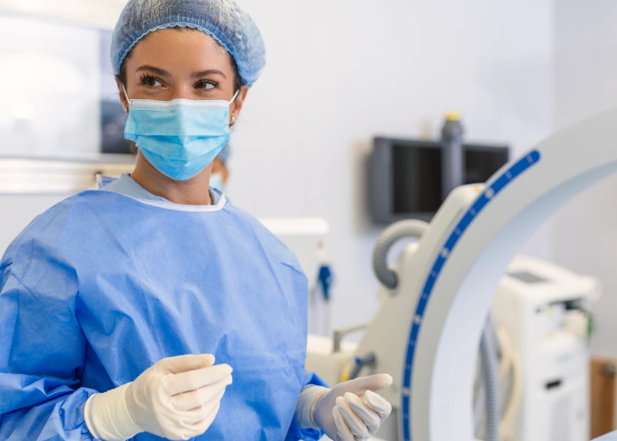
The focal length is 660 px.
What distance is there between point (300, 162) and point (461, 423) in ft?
4.66

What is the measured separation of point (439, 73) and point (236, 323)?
2.68 m

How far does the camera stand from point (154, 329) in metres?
0.94

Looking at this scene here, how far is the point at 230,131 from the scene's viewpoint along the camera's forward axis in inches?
45.7

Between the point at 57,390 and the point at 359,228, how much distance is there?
2.26 meters

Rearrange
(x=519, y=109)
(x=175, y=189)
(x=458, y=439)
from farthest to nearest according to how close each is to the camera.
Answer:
1. (x=519, y=109)
2. (x=458, y=439)
3. (x=175, y=189)

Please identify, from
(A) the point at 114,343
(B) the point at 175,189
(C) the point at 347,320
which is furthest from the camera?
(C) the point at 347,320

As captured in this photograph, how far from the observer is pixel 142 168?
1.09 metres

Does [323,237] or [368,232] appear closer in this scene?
[323,237]

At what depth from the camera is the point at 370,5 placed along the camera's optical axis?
10.1 ft

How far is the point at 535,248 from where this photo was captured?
156 inches

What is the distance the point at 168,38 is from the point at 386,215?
2.08 metres

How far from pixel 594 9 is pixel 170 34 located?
135 inches

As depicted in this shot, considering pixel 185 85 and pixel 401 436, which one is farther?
pixel 401 436

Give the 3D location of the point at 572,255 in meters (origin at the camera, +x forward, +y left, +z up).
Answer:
(3.89, -1.52, -0.20)

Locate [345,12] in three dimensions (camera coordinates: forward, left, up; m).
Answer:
(2.97, -0.16, 0.93)

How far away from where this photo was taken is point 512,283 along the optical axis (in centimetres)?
254

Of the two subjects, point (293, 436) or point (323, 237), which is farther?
point (323, 237)

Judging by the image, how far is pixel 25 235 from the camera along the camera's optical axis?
932mm

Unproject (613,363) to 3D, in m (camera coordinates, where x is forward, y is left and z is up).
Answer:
(3.60, -1.62, -0.76)

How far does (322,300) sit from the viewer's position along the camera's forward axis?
2837 mm

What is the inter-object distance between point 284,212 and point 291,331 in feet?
5.48

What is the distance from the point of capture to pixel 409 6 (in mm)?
3250
